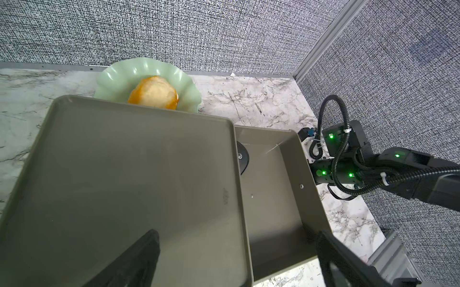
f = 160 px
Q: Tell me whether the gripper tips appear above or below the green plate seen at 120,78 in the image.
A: In the image, the gripper tips are below the green plate seen at 120,78.
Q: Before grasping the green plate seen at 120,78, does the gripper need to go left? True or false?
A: True.
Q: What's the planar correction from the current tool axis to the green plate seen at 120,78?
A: Move 10.6in to the left and 1.9in up.
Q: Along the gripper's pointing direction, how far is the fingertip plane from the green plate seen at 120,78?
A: It's 13.7in.
